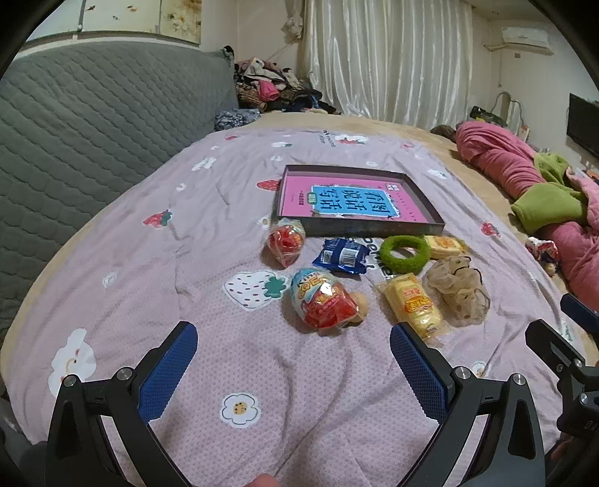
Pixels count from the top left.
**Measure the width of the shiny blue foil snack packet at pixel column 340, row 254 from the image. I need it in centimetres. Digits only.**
6.0

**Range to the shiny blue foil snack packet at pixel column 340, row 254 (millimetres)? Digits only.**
302

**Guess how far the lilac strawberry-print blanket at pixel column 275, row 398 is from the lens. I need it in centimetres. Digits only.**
17.9

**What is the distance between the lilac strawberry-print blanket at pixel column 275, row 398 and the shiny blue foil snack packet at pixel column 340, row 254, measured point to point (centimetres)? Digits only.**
19.4

